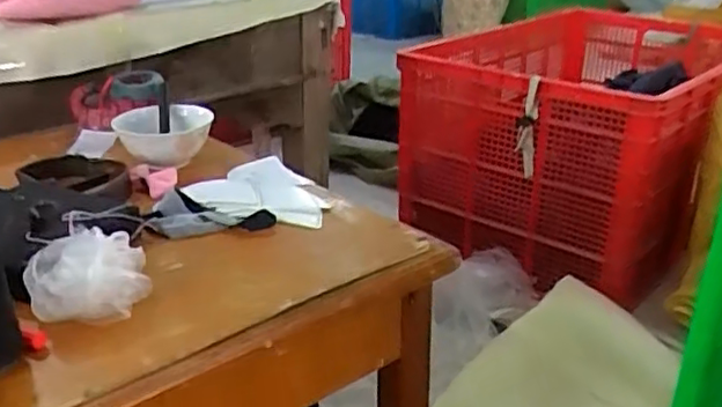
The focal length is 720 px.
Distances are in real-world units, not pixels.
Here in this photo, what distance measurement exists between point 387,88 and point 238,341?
2046 mm

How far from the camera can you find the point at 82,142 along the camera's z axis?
0.949 metres

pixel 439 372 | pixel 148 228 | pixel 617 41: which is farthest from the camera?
pixel 617 41

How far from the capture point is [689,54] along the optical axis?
8.667 feet

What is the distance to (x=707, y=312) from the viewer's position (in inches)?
29.97

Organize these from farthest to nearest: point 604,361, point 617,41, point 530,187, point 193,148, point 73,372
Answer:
point 617,41, point 530,187, point 604,361, point 193,148, point 73,372

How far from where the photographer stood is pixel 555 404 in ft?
4.538

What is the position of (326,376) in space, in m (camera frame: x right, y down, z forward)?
(-0.031, 0.158, 0.657)

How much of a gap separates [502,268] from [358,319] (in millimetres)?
1058

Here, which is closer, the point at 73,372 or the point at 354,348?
the point at 73,372

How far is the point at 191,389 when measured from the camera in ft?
1.798

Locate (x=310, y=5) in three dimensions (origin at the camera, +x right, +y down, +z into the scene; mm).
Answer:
(-96, -379, 1378)

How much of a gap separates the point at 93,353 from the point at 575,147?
1.307 meters

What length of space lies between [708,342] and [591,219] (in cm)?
96.8

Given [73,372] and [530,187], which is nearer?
[73,372]

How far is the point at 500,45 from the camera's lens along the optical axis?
2.243m

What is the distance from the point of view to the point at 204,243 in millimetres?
714

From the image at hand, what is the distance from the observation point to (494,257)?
5.448ft

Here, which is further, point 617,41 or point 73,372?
point 617,41

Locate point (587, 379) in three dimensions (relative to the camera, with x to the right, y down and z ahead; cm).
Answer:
(45.4, 35.4, 144.7)

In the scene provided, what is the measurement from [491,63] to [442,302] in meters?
0.997

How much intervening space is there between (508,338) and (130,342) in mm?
1061

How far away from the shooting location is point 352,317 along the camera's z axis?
64.1 cm
